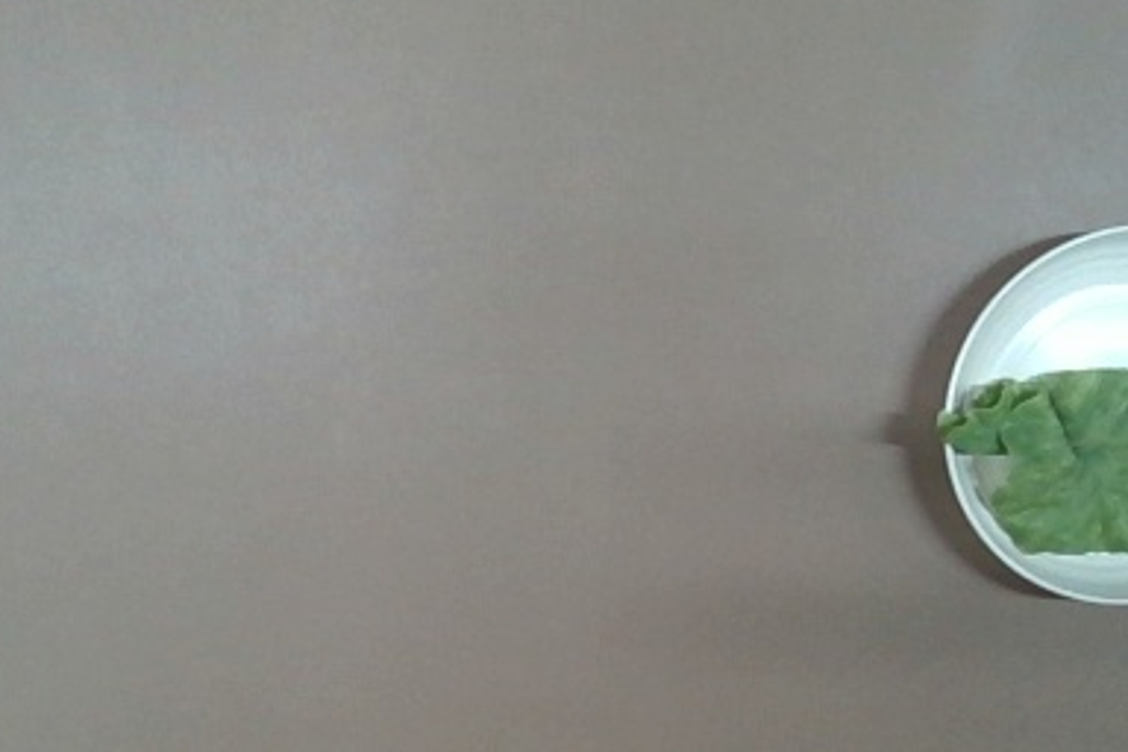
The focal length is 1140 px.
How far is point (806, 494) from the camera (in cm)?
62.0
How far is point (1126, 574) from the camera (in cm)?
60.9
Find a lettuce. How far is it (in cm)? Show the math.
Position in the image: (1091, 445)
Edges: (1060, 371), (1060, 550)
Size in pixels = 550 - 371 = 179 px
True size: about 9.6 cm
Distance = focal length * true size / size in pixels = 1140 * 9.6 / 179 = 61.1 cm
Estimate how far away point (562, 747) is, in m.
0.64
